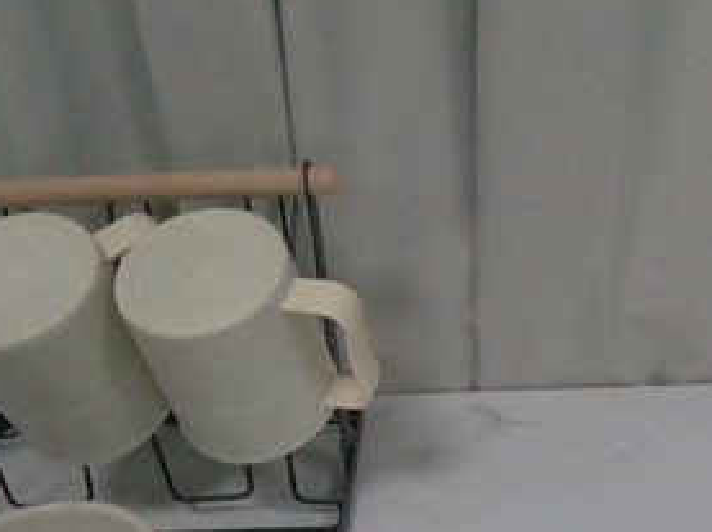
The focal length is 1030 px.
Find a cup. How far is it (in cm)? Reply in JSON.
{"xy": [219, 309], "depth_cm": 42.5}
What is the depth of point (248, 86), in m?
0.500
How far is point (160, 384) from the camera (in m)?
0.457
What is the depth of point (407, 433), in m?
0.615
